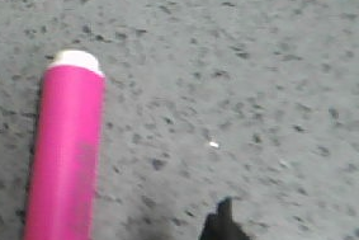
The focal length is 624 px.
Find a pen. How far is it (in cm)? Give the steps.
Location: (60, 219)
Opposite edges: (24, 227), (89, 233)
Size in pixels = √((89 − 24)² + (233 − 227)²) = 65 px
Actual size ≈ 1.5 cm
Distance = focal length × actual size / size in pixels = 624 × 1.5 / 65 = 14.4 cm
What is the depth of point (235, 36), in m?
0.170
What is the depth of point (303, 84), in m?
0.165
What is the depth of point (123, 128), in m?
0.163
